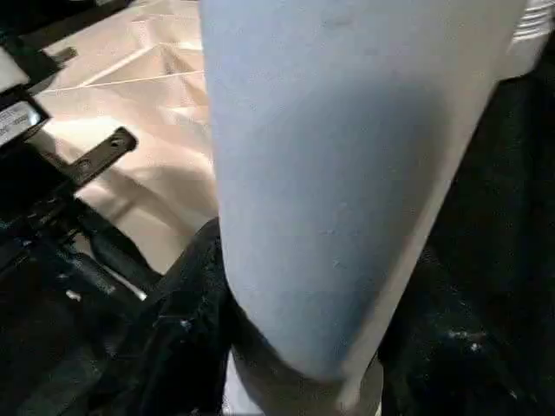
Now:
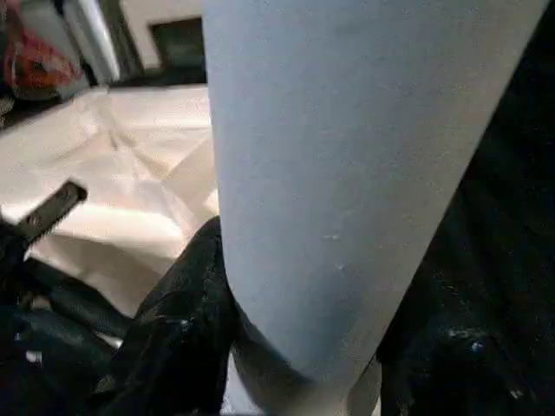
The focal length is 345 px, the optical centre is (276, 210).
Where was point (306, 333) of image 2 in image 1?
moved
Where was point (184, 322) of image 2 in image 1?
on the gripper
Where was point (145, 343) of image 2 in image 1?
on the gripper
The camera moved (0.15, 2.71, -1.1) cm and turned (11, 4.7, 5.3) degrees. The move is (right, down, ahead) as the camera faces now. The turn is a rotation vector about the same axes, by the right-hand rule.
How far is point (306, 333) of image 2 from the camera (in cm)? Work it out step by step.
Match in image 1: it moved, so can't triangulate
Depth ≈ 6.5 cm
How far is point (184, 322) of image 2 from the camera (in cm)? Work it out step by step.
Match in image 1: it moves with the camera, so can't triangulate
Depth ≈ 6.0 cm
